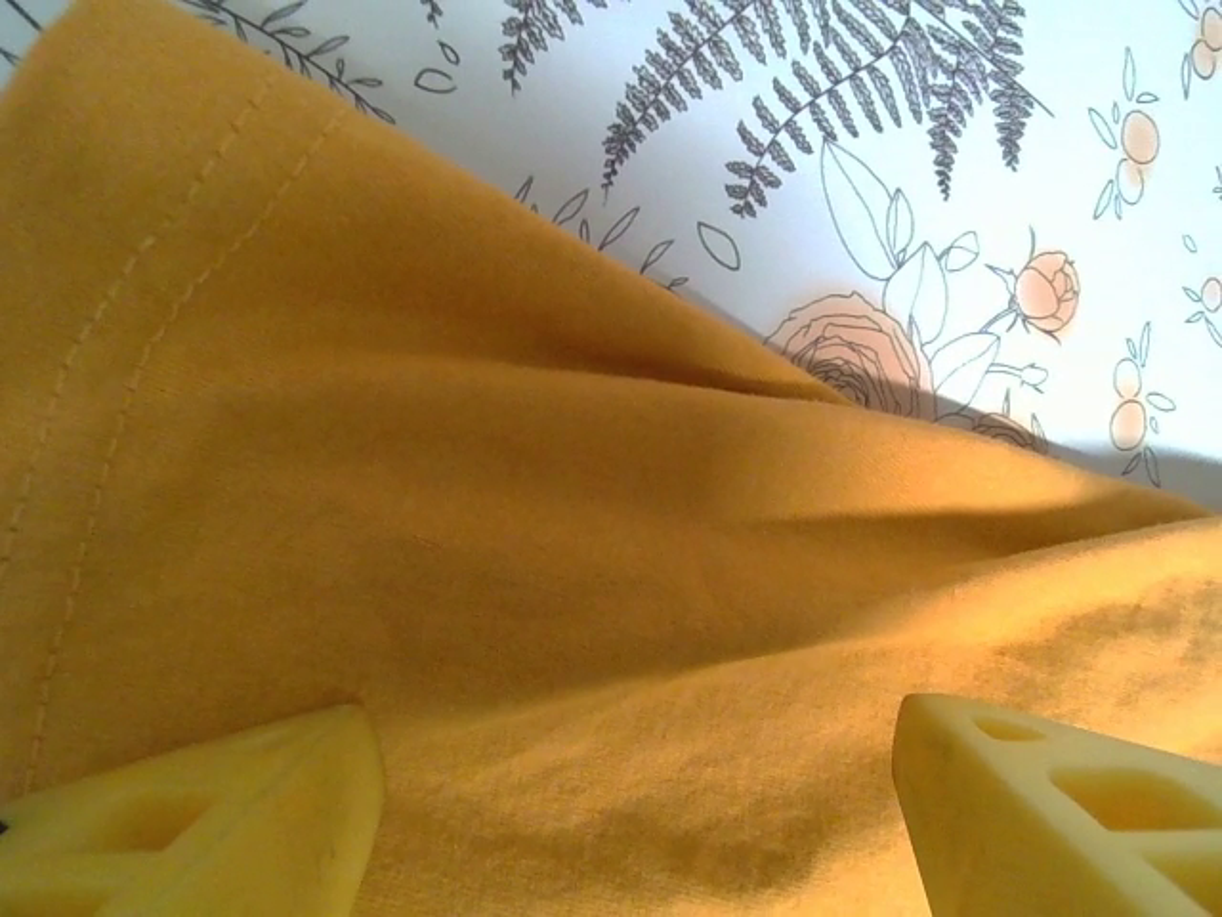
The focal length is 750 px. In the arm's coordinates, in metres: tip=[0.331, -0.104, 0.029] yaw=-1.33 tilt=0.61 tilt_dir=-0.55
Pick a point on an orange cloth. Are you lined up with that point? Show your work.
Orange cloth: at (350, 438)
Going straight down, the gripper lands at: (610, 715)
Error right in the image ≈ -0.031 m
Error up in the image ≈ 0.037 m
Image right, in the arm's axes = (cos(yaw), sin(yaw)) = (cos(-1.33), sin(-1.33)) = (0.238, -0.971)
Image up, in the arm's axes = (-sin(yaw), cos(yaw)) = (0.971, 0.238)
Move = error right · image right + error up · image up = -0.031 · (0.238, -0.971) + 0.037 · (0.971, 0.238) = (0.029, 0.039) m
Goal = tip + move = (0.331, -0.104) + (0.029, 0.039) = (0.360, -0.065) m
Length of the move = √(0.029² + 0.039²) = 0.049 m
Lined up (within 0.02 m)? 0.049 ≥ 0.02, so no
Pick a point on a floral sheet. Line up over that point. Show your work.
Floral sheet: at (951, 201)
Going straight down, the gripper lands at: (610, 715)
Error right in the image ≈ 0.075 m
Error up in the image ≈ 0.078 m
Image right, in the arm's axes = (cos(yaw), sin(yaw)) = (cos(-1.33), sin(-1.33)) = (0.238, -0.971)
Image up, in the arm's axes = (-sin(yaw), cos(yaw)) = (0.971, 0.238)
Move = error right · image right + error up · image up = 0.075 · (0.238, -0.971) + 0.078 · (0.971, 0.238) = (0.094, -0.054) m
Goal = tip + move = (0.331, -0.104) + (0.094, -0.054) = (0.425, -0.158) m
Length of the move = √(0.094² + (-0.054)²) = 0.108 m
Lined up to begin with (within 0.02 m)? 0.108 ≥ 0.02, so no
